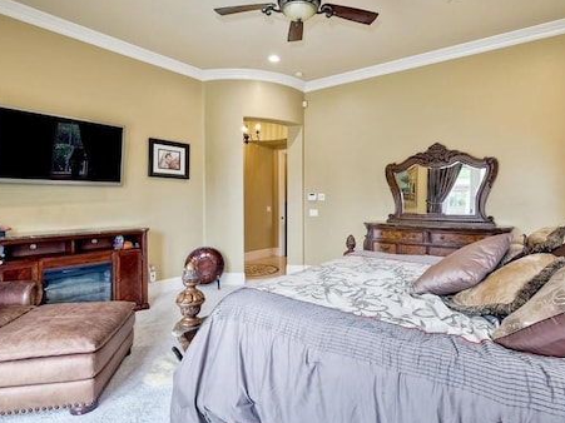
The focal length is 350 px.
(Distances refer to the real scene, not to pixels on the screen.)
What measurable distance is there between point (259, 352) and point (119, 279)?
2856 millimetres

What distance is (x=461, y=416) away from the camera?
1058 millimetres

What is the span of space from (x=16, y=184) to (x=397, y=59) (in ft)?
14.9

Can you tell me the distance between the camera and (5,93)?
349cm

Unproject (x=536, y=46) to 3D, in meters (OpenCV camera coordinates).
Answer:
(2.76, -1.79, 3.62)

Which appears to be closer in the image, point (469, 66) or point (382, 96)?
point (469, 66)

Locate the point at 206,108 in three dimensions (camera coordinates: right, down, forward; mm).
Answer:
(-1101, -1514, 5181)

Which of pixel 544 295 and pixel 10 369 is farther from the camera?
pixel 10 369

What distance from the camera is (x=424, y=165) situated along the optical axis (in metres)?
4.42

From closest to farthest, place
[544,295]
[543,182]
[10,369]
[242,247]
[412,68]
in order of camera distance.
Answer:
[544,295] → [10,369] → [543,182] → [412,68] → [242,247]

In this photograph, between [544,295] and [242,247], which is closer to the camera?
[544,295]

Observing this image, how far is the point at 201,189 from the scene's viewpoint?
5253 millimetres

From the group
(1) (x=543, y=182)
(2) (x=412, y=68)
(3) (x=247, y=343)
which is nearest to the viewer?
(3) (x=247, y=343)

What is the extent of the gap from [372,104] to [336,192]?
1368 mm

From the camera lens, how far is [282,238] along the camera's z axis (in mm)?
7918

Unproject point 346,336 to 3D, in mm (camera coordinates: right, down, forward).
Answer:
(250, 479, 1360)

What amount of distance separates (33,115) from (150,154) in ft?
4.27

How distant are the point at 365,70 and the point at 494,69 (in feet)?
5.38

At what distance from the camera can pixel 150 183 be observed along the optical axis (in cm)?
467

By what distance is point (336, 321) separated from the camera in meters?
1.45

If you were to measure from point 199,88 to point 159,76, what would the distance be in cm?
62

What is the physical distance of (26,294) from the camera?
2765mm

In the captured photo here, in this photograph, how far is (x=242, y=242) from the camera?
5.30m
